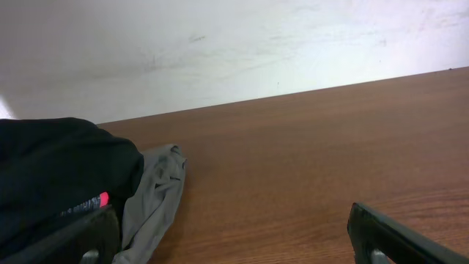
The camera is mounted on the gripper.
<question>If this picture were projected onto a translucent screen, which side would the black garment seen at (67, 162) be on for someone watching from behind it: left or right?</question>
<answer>Right.</answer>
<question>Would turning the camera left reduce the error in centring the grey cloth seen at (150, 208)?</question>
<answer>Yes.</answer>
